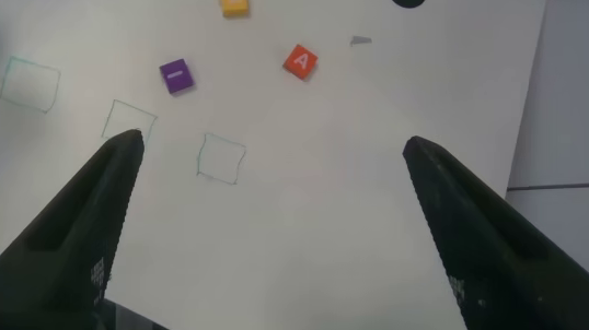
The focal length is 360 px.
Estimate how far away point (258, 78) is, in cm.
43.0
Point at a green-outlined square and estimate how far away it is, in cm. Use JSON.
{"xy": [31, 79], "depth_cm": 39.5}
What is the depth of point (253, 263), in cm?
40.6
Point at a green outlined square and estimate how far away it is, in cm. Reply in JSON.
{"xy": [128, 117], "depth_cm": 40.5}
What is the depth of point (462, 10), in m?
0.477
